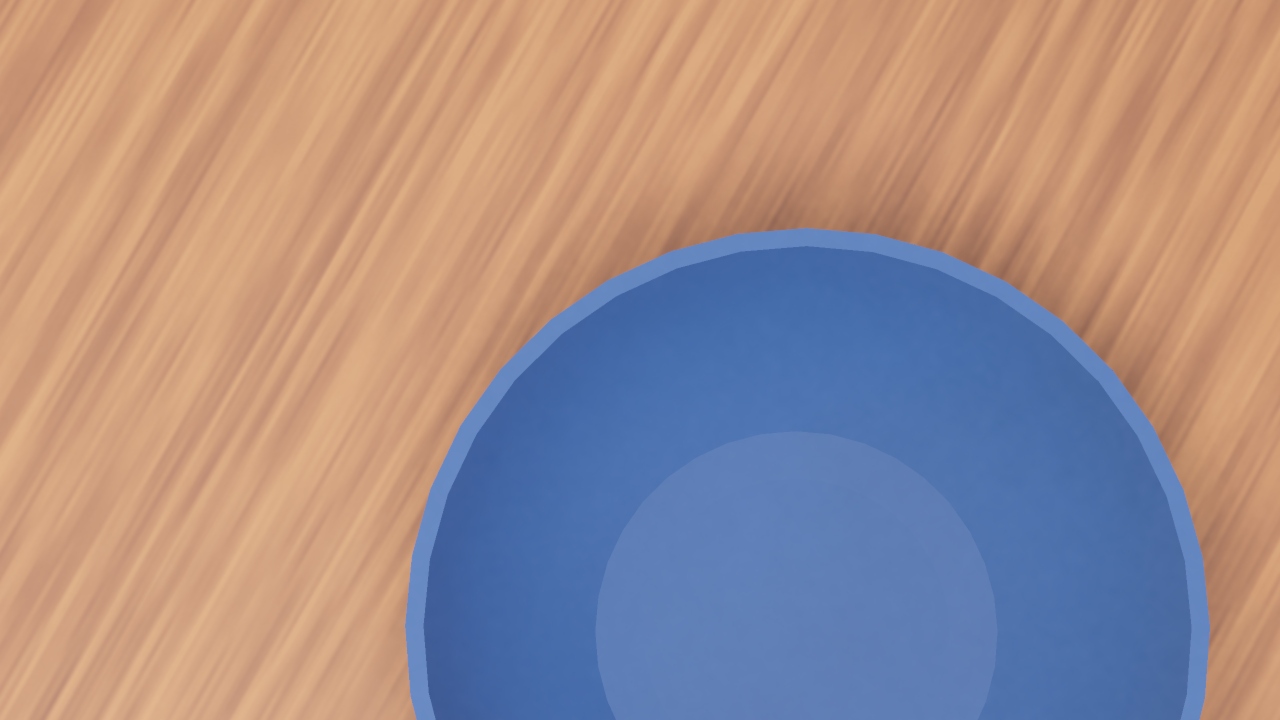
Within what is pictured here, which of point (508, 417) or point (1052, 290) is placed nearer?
point (508, 417)

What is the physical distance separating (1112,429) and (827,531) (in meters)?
0.057

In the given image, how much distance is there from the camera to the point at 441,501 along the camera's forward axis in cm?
53.6

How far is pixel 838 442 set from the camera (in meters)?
0.574

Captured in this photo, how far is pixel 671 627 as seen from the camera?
0.571 m

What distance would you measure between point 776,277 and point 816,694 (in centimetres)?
7.5

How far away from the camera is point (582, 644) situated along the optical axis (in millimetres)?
568

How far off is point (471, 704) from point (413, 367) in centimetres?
6.6

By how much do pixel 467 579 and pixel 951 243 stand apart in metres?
0.107

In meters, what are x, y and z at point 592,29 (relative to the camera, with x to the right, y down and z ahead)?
(-0.008, -0.059, 0.586)

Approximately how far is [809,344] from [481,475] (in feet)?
0.205

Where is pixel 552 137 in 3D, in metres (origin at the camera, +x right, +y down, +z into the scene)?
(-0.016, -0.040, 0.584)

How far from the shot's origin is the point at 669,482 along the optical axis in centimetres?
57.3

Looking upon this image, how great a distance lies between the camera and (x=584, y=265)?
582 mm

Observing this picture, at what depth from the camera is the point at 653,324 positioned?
552 mm

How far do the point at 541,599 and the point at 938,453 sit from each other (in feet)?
0.241

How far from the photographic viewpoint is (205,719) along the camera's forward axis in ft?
1.880

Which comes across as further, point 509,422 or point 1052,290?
point 1052,290

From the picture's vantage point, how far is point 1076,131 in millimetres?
584

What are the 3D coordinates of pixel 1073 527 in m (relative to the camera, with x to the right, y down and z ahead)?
(0.074, 0.029, 0.559)
